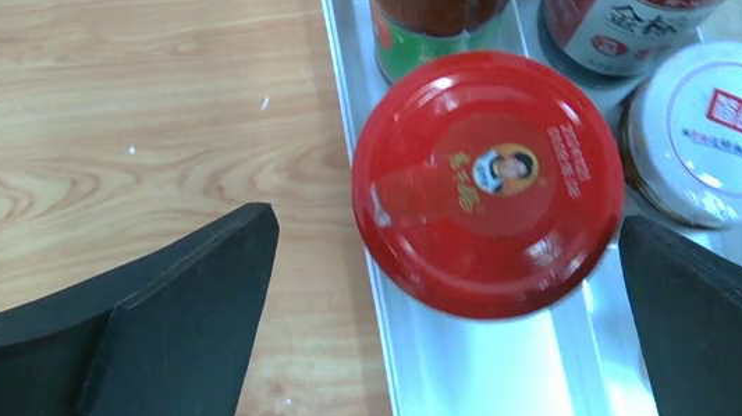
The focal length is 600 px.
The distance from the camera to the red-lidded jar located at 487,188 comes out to fourteen centimetres.
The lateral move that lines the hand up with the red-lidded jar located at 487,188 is one centimetre right.
